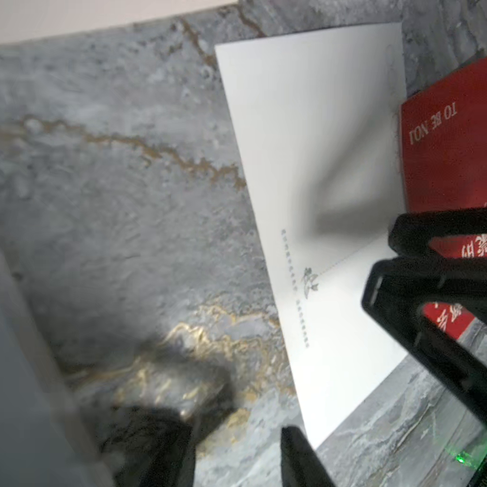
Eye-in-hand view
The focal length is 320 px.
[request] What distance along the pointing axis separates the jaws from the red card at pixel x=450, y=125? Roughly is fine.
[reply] 0.11 m
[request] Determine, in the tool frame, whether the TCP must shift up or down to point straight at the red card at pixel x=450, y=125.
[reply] up
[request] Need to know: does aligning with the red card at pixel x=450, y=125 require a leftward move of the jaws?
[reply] no
